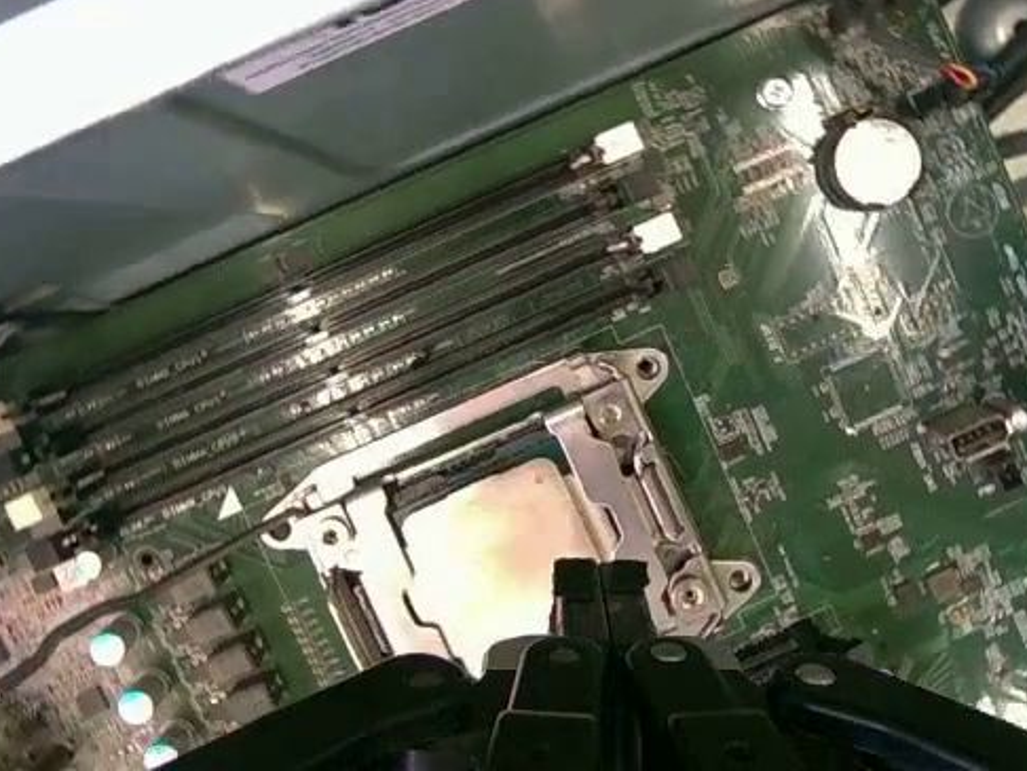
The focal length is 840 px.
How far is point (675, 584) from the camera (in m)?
0.192
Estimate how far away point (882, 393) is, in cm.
19.8
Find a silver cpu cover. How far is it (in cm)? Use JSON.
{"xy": [438, 527], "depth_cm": 18.9}
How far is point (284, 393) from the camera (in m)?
0.193
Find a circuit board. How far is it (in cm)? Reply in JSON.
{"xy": [842, 347], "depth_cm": 19.7}
